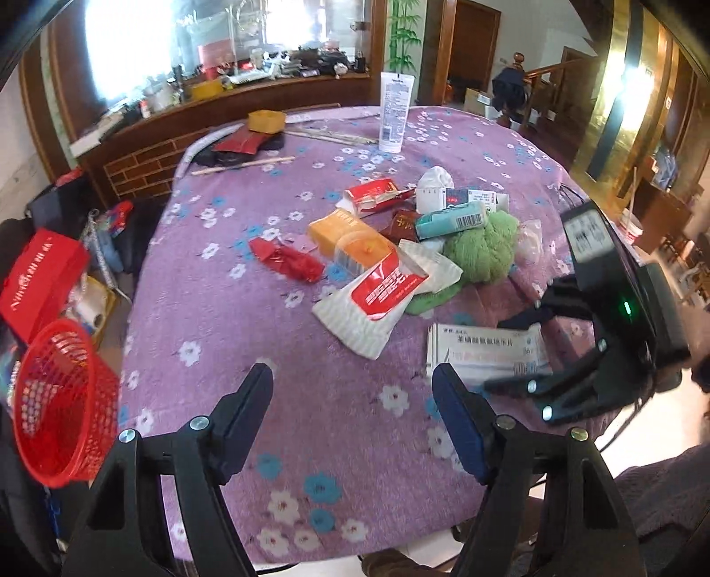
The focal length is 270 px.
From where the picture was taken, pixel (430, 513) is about 5.8 inches away.
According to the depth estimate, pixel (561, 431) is 6.8 inches from the camera.
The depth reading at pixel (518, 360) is 8.1 inches.
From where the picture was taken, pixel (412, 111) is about 25.6 inches away.
